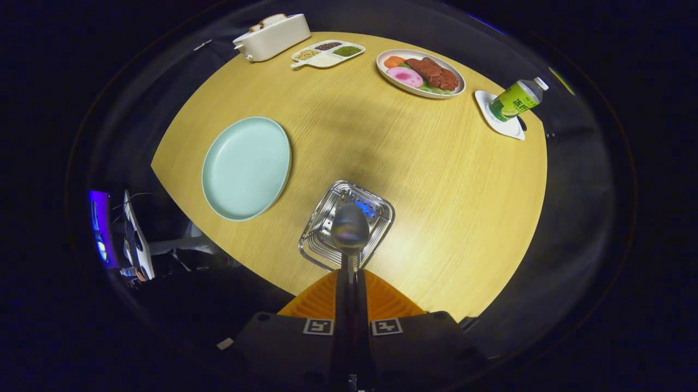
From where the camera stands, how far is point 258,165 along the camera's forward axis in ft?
0.907

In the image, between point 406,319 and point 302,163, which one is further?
point 302,163

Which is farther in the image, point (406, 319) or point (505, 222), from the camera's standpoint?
point (505, 222)

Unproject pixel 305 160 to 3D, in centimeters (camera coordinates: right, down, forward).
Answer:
(-8.0, -8.1, 27.8)

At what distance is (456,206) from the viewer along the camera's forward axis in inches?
10.32

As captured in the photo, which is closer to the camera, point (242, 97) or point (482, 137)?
point (482, 137)

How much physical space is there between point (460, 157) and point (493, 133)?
0.132 meters

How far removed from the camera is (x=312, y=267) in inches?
10.66

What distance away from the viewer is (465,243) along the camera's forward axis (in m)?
0.258

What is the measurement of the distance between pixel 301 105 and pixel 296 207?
222 millimetres

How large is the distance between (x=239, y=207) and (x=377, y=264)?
0.265 m

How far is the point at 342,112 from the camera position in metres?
0.278

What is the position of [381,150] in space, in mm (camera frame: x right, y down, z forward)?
(45, -97, 272)

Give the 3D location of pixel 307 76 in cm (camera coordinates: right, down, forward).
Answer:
(-10.3, -32.2, 28.7)

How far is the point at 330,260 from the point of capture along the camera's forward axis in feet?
0.873

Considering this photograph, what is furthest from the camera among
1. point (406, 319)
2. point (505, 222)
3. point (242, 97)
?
point (242, 97)

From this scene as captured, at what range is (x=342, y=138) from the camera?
276 millimetres

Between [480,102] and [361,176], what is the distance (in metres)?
0.339

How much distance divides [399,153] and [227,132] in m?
0.328

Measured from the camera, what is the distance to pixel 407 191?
268 mm

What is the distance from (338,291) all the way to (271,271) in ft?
0.761

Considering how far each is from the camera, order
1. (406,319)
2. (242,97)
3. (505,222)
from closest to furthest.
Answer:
1. (406,319)
2. (505,222)
3. (242,97)

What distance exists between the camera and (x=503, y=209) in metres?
0.254
